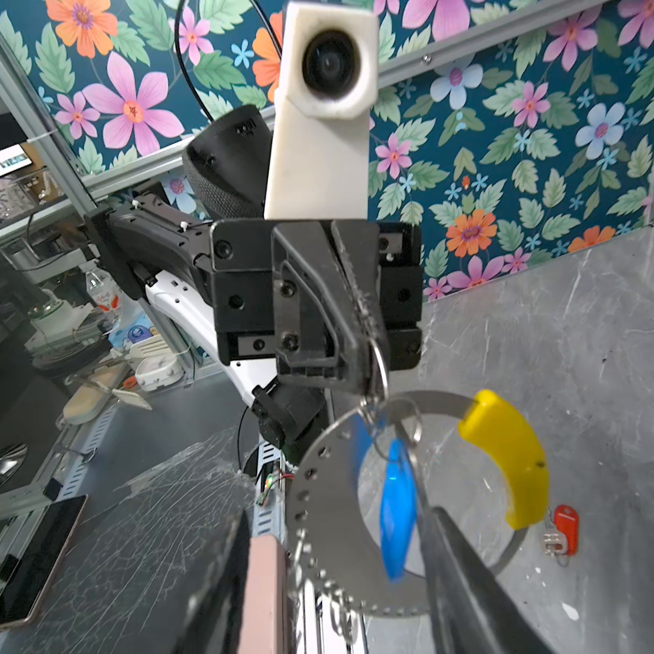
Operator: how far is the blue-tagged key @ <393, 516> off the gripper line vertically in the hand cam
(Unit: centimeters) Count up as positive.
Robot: 0.3
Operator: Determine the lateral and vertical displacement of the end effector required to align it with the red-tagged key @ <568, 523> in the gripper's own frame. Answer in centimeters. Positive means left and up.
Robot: (-24.2, -26.1)
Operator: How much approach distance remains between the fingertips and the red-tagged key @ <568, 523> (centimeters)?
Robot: 18.3
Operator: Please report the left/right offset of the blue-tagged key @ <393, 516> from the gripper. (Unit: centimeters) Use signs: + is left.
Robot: -1.6
